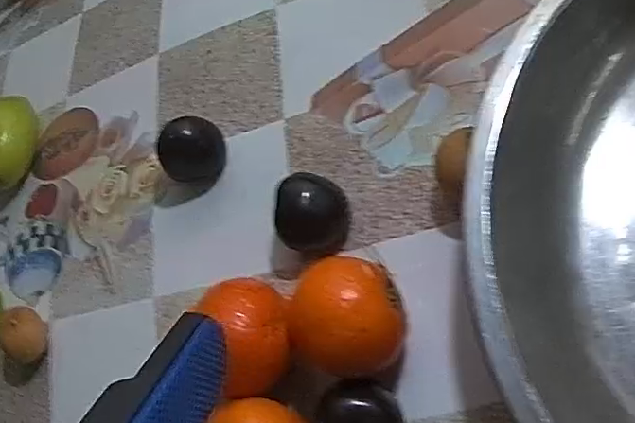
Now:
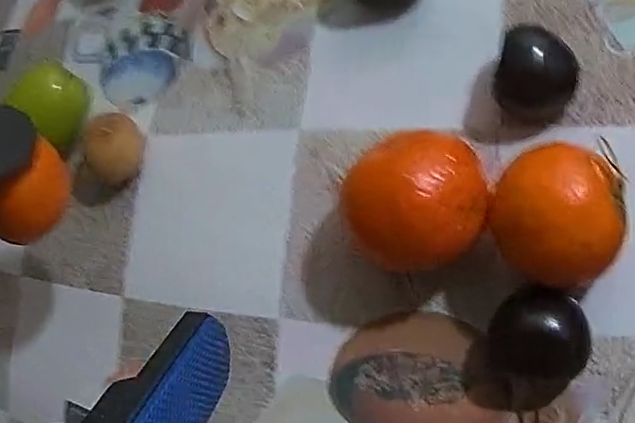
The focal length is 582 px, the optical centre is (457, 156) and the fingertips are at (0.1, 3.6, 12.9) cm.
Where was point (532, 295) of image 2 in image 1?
[340, 391]
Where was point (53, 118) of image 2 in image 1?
out of view
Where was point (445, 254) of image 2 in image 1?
[266, 374]
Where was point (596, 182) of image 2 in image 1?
[366, 282]
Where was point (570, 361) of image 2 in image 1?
out of view
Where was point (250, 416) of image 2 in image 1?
out of view
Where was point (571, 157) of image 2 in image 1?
[341, 266]
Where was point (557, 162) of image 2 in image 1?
[330, 272]
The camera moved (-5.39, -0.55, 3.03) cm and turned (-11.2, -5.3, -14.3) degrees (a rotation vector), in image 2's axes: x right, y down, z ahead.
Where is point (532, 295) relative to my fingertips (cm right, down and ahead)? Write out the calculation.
Match in image 1: (340, 391)
Lens distortion: too large to triangulate
Depth by eye ~ 14.2 cm
Right of the camera = (x - centre x) * depth / focal length = (532 - 457) * 14.2 / 582 = 1.8 cm
Down from the camera = (y - centre y) * depth / focal length = (295 - 156) * 14.2 / 582 = 3.4 cm
Offset = (right, down, depth) - fingertips = (1.8, 3.4, 14.2) - (0.1, 3.6, 12.9) = (1.7, -0.2, 1.3) cm
Would the fingertips close on that exact spot? maybe
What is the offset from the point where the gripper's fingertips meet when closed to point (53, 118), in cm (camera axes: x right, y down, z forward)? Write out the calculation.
Match in image 1: out of view, so can't triangulate
Depth by eye ~ 18.4 cm
Right of the camera ~ -15.5 cm
Down from the camera ~ -1.5 cm
Offset = (right, down, depth) - fingertips = (-15.5, -1.5, 18.4) - (0.1, 3.6, 12.9) = (-15.6, -5.1, 5.5) cm
Would the fingertips close on that exact spot? no
